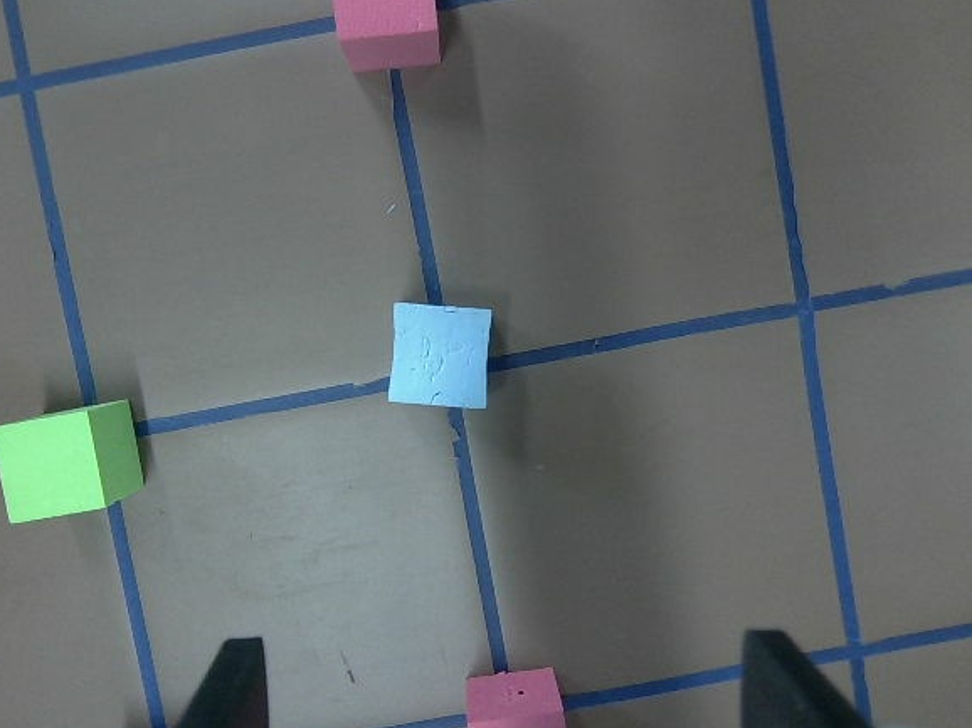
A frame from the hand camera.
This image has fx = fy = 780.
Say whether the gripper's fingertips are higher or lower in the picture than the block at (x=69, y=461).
lower
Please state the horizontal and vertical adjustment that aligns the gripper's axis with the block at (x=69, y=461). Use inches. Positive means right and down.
(-9.3, 1.3)
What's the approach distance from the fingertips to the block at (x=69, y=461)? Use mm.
307
